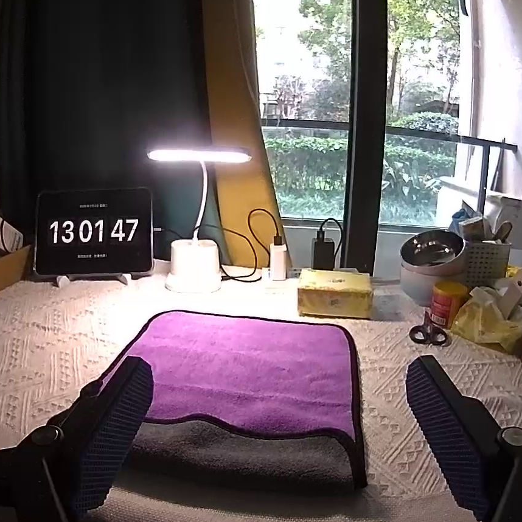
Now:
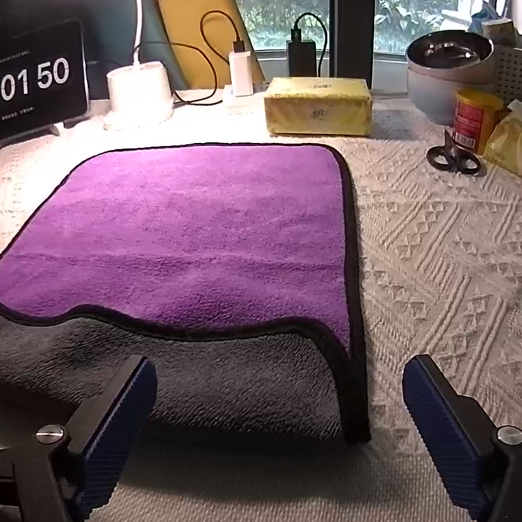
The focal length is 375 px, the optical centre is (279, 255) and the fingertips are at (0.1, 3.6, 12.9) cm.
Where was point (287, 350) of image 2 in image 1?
[321, 444]
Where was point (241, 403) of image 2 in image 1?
[299, 466]
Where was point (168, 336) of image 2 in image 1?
[250, 436]
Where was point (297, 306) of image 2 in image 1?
[325, 424]
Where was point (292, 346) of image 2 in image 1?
[324, 442]
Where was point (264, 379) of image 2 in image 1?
[309, 457]
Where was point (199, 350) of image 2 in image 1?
[270, 444]
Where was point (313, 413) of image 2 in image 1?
[337, 471]
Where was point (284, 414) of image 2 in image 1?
[322, 470]
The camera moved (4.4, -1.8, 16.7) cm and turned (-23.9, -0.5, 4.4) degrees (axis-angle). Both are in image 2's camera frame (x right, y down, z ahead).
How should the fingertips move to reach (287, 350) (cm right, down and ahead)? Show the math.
Match in image 1: (321, 444)
Lens distortion: too large to triangulate
Estimated depth ≈ 18.3 cm
Right of the camera ≈ 0.4 cm
Down from the camera ≈ 4.8 cm
Offset = (right, down, depth) - fingertips = (0.4, 4.8, 18.3) - (0.1, 3.6, 12.9) = (0.3, 1.2, 5.4) cm
If I closed now, would that point be between the fingertips? no
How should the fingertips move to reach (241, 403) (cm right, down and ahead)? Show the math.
Match in image 1: (299, 466)
Lens distortion: too large to triangulate
Estimated depth ≈ 15.4 cm
Right of the camera ≈ -1.6 cm
Down from the camera ≈ 6.4 cm
Offset = (right, down, depth) - fingertips = (-1.6, 6.4, 15.4) - (0.1, 3.6, 12.9) = (-1.7, 2.8, 2.5) cm
If I closed now, would that point be between the fingertips? no
